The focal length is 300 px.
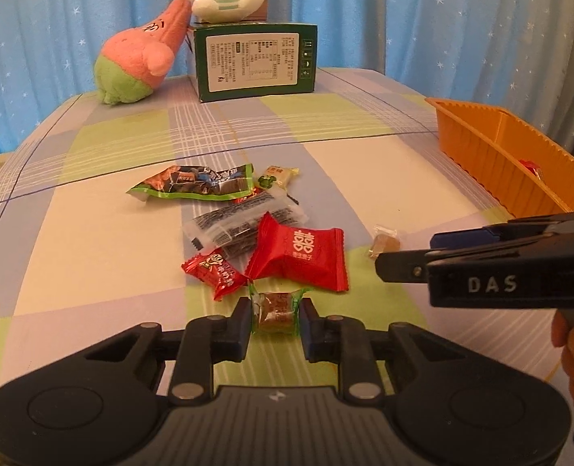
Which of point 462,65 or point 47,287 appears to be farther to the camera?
point 462,65

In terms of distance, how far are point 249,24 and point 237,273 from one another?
396 mm

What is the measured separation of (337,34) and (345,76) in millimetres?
220

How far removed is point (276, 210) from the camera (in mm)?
222

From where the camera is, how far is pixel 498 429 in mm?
40

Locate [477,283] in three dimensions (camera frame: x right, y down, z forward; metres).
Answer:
(0.079, 0.021, 0.106)

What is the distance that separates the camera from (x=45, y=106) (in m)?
0.73

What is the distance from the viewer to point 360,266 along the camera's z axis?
21.4 cm

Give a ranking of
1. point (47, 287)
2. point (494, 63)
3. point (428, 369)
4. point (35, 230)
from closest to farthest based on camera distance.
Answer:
point (428, 369), point (47, 287), point (35, 230), point (494, 63)

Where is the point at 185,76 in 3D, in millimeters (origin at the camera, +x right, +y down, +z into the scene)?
(-216, -337, 563)

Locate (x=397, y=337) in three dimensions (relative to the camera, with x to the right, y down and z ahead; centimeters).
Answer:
(3.4, 3.2, 8.6)

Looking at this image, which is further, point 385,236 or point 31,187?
point 31,187

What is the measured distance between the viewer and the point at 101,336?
156 mm

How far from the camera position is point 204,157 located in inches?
12.12

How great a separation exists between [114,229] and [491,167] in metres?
0.39

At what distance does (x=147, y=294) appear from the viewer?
184 millimetres

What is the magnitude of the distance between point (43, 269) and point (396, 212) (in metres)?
0.31

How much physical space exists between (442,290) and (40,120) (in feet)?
4.01

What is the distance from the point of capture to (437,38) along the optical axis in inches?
26.28

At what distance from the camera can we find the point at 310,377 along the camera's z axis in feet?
0.50

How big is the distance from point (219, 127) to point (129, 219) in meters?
0.19

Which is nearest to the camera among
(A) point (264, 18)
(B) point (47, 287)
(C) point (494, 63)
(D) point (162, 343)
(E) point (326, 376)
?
(D) point (162, 343)
